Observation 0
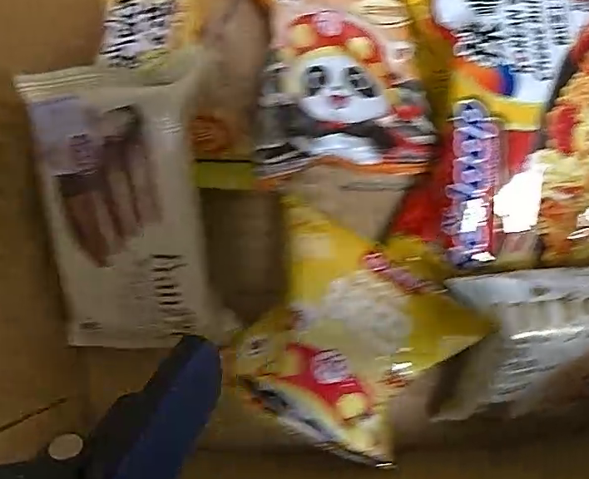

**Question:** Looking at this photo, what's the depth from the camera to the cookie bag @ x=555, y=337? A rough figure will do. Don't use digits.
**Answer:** One hundred fifty-one millimetres

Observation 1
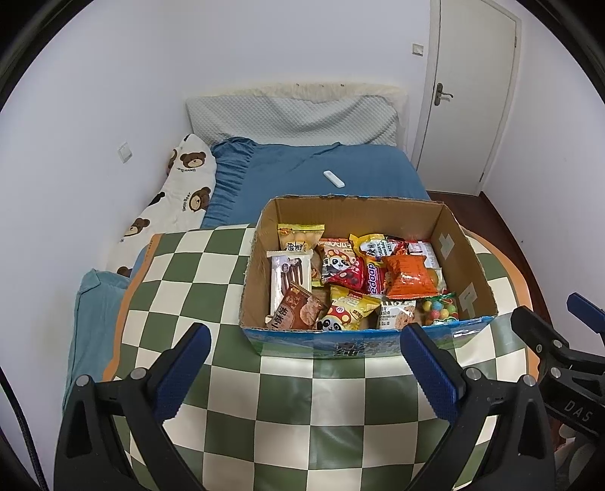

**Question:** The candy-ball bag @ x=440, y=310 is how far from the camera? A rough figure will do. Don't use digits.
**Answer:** Three hundred millimetres

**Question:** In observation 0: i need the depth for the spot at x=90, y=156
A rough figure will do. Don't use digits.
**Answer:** One hundred sixty-four millimetres

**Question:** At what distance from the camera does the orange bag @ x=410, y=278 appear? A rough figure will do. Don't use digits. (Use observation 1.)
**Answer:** Two hundred ninety-nine millimetres

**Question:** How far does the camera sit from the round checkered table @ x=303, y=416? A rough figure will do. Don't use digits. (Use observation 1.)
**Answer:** Two hundred fifty-eight millimetres

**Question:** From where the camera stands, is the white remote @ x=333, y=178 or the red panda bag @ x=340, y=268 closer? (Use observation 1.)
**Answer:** The red panda bag

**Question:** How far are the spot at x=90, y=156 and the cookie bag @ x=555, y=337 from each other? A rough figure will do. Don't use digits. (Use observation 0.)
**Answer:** One hundred sixty-seven millimetres

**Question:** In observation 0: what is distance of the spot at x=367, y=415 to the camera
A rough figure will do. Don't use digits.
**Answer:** One hundred sixty-six millimetres

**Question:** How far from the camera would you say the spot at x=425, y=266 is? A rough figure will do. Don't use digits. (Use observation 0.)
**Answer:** One hundred seventy-six millimetres

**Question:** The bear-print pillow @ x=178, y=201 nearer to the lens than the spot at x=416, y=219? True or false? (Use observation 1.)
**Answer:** False

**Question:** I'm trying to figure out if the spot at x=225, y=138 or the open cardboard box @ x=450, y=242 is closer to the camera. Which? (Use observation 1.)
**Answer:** The open cardboard box @ x=450, y=242

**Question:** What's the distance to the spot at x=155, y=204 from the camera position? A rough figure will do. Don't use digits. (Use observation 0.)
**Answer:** One hundred sixty-eight millimetres

